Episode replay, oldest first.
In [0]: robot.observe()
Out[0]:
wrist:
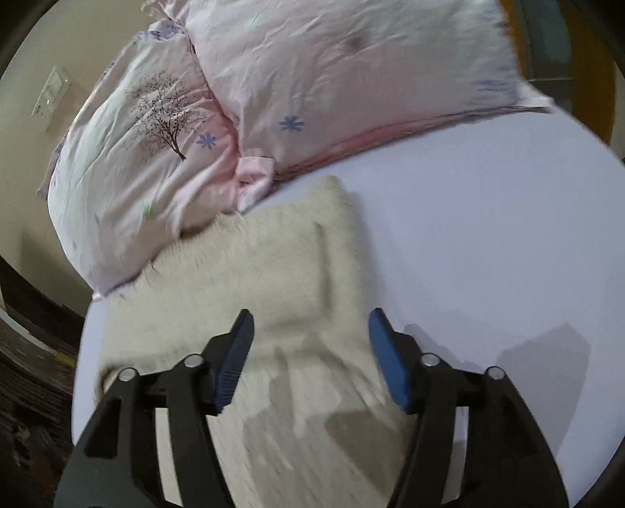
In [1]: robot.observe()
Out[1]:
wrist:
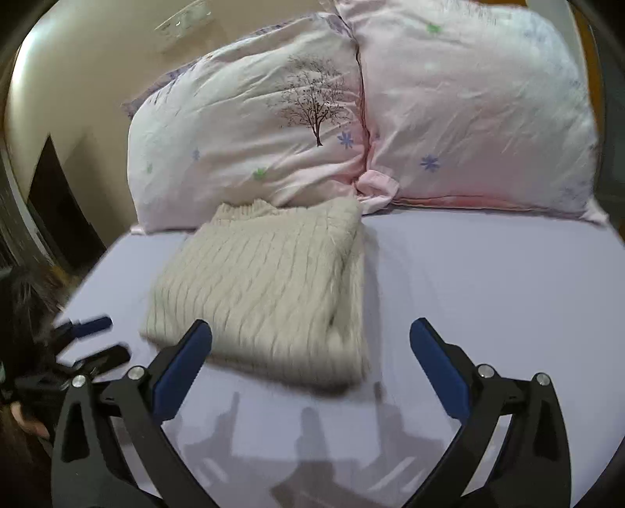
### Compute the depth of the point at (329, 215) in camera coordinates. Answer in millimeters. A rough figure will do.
Depth: 253 millimeters.

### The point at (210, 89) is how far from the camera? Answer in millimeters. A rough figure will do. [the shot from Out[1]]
That's 336 millimeters.

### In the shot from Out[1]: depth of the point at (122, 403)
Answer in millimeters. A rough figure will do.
50 millimeters, roughly.

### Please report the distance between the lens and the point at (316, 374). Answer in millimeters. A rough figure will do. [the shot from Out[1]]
Roughly 159 millimeters from the viewpoint.

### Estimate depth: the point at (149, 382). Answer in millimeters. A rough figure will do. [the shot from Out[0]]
Somewhere near 63 millimeters.

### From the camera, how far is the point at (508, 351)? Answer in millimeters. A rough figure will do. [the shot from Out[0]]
That's 113 millimeters.

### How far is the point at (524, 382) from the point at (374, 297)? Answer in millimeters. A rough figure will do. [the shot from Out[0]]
About 107 millimeters, straight-line.

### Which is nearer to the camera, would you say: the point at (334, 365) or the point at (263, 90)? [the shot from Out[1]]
The point at (334, 365) sits closer.

